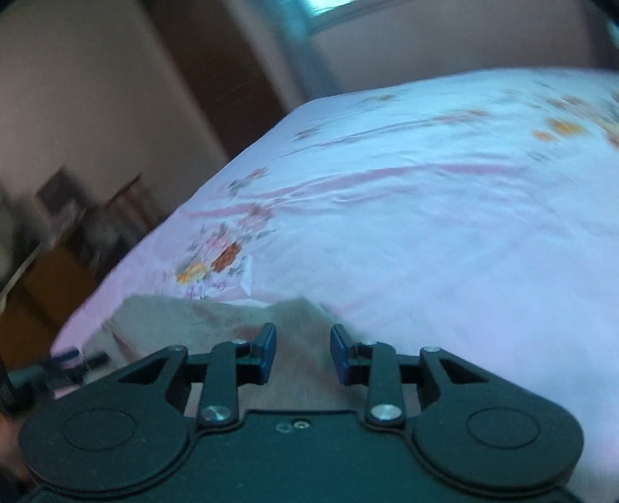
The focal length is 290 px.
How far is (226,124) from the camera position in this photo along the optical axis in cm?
207.9

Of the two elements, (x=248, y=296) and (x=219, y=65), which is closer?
(x=248, y=296)

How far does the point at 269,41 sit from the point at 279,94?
1.278 feet

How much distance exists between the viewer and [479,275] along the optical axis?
7.52 inches

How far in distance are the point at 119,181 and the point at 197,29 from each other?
1274mm

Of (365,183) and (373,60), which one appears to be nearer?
(365,183)

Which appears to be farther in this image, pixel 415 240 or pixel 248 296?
pixel 248 296

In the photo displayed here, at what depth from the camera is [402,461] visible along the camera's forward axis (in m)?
0.043

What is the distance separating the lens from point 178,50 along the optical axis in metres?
1.651

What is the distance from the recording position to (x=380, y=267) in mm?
245

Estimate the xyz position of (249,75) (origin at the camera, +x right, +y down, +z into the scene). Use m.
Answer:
(-0.400, -1.310, 1.647)

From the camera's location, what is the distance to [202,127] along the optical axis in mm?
2130

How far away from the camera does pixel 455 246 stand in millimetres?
222

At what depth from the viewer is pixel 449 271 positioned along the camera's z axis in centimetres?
20.7

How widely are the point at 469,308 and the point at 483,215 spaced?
0.349ft

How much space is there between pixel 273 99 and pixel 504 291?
1962 mm

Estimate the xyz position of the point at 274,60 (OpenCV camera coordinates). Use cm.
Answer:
(-20.9, -130.1, 148.4)
